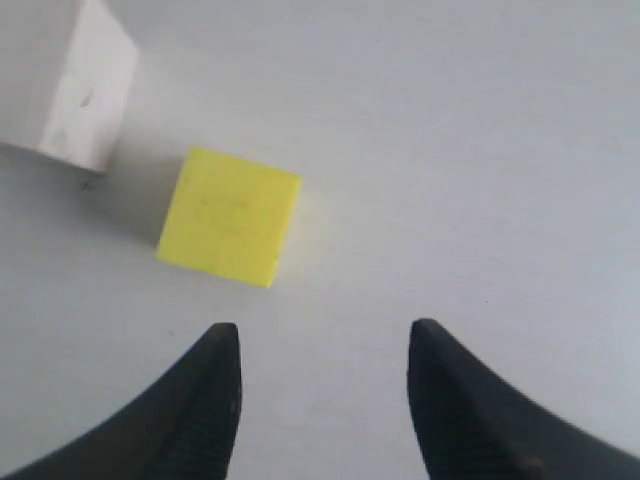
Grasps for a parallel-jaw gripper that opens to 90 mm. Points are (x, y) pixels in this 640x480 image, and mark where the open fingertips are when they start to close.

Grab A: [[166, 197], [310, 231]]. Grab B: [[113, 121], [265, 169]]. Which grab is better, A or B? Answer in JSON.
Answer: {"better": "A", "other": "finger_hits_object"}

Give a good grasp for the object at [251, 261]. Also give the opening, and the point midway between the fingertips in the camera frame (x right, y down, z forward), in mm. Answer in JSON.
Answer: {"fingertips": [[166, 200], [308, 238]], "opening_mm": 83, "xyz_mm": [-45, -1, 280]}

